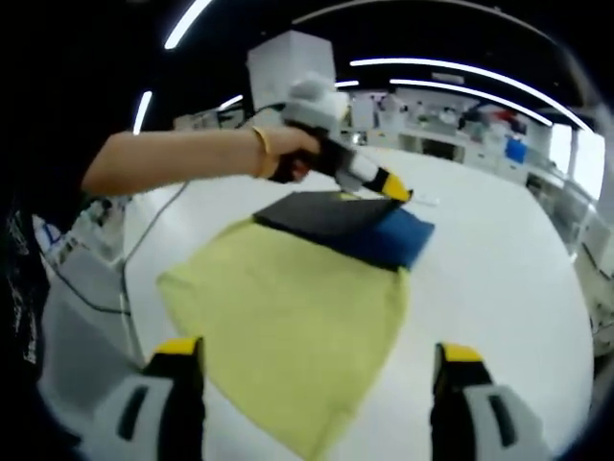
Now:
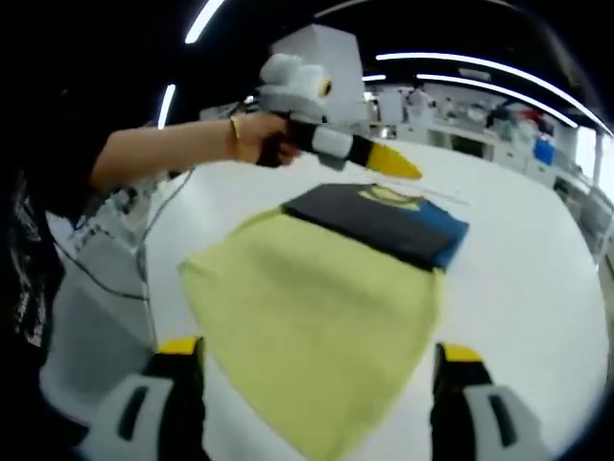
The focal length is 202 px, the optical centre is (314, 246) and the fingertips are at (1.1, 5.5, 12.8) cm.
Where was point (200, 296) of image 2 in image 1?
[180, 307]
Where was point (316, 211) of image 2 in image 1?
[286, 219]
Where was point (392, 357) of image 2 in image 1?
[362, 356]
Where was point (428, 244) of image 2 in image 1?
[393, 246]
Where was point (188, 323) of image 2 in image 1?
[170, 333]
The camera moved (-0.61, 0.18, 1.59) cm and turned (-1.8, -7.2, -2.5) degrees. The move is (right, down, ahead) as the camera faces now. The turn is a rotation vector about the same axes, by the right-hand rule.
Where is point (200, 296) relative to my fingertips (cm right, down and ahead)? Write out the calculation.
Same point in image 1: (180, 307)
Lens distortion: too large to triangulate
Depth ≈ 24.7 cm
Right of the camera ≈ -16.1 cm
Down from the camera ≈ 7.0 cm
Offset = (right, down, depth) − fingertips = (-16.1, 7.0, 24.7) − (1.1, 5.5, 12.8) = (-17.2, 1.5, 11.9) cm
Is that point where the fingertips would close? no
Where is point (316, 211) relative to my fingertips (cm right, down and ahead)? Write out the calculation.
Same point in image 1: (286, 219)
Lens distortion: small
With the camera's turn undone = (286, 219) rotated by (1.8, 7.2, 2.5) degrees = (313, 212)
Shift in x = 313 − 316 = -3 px, too small to triangulate
Depth ≈ 36.7 cm
Right of the camera = (x − centre x) × depth / focal length = (316 − 314) × 36.7 / 202 = 0.4 cm
Down from the camera = (y − centre y) × depth / focal length = (211 − 246) × 36.7 / 202 = -6.4 cm
Offset = (right, down, depth) − fingertips = (0.4, -6.4, 36.7) − (1.1, 5.5, 12.8) = (-0.7, -11.9, 23.9) cm
Is that point where the fingertips would close? no
